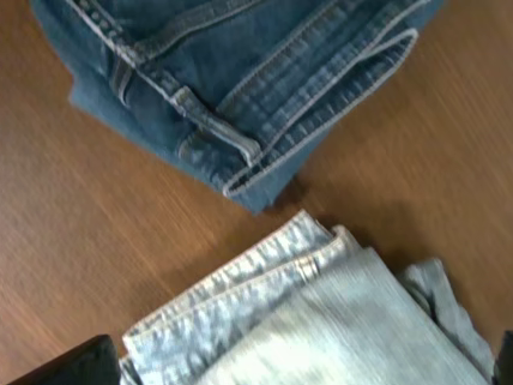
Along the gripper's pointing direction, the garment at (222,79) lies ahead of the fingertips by 17.8cm.
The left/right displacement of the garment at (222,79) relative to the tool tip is 5.3cm to the left.
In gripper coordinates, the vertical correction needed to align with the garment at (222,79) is 4.3cm up.
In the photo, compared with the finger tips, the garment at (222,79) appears higher.
